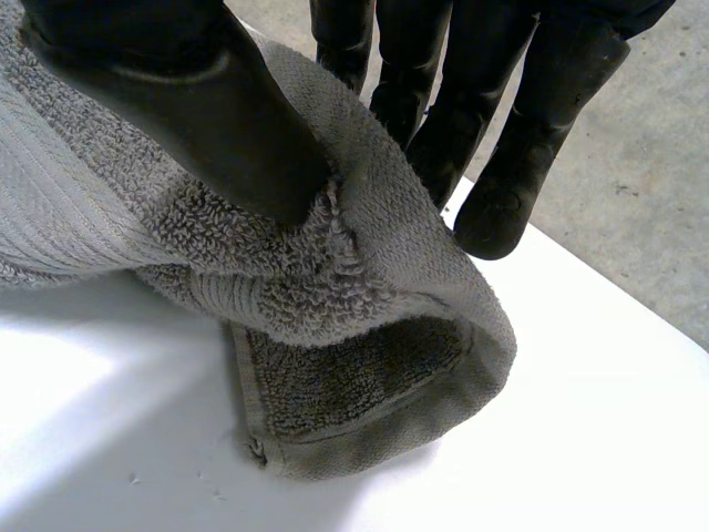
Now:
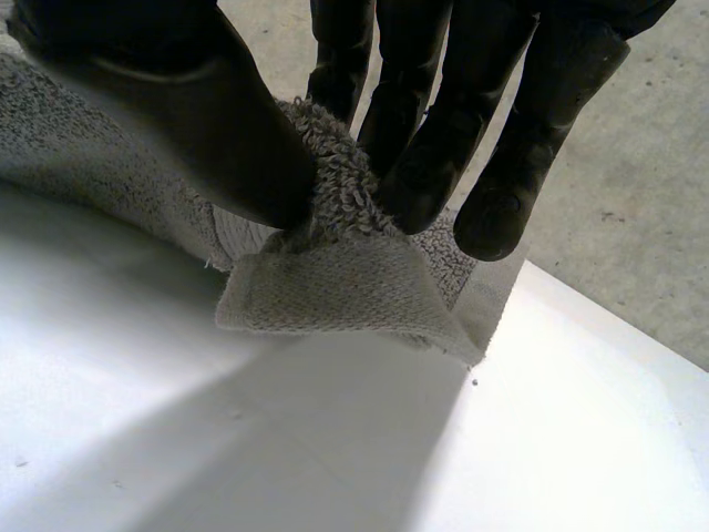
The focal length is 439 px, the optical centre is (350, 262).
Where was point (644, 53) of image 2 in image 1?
[681, 20]
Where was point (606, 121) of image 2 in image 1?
[632, 92]
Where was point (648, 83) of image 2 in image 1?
[682, 54]
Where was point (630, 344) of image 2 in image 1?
[631, 317]
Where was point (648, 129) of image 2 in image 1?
[675, 102]
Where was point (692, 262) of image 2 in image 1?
[699, 239]
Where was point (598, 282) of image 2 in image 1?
[605, 253]
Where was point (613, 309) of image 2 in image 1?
[616, 280]
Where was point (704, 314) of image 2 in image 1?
[703, 289]
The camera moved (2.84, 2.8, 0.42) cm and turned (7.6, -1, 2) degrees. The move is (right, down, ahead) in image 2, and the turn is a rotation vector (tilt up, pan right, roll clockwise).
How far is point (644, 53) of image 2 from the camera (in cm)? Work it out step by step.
Same point in image 1: (681, 20)
Lens distortion: small
With the camera's turn undone = (681, 20) rotated by (-7.6, 1, -2) degrees = (665, 78)
Shift in y = 78 - 53 = 25 px
Pixels from centre = 78 - 262 = -184 px
Depth = (focal length · move down - pixels from centre · move ahead) / shift = (439 · 2.8 - (-184) · 0.42) / 25 = (1229.2 - (-77.28)) / 25 = 1306.48 / 25 = 52.3 cm
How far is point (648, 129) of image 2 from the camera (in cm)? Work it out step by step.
Same point in image 1: (675, 102)
Lens distortion: small
With the camera's turn undone = (675, 102) rotated by (-7.6, 1, -2) degrees = (669, 153)
Shift in y = 153 - 129 = 24 px
Pixels from centre = 153 - 262 = -109 px
Depth = (focal length · move down - pixels from centre · move ahead) / shift = (439 · 2.8 - (-109) · 0.42) / 24 = (1229.2 - (-45.78)) / 24 = 1274.98 / 24 = 53.1 cm
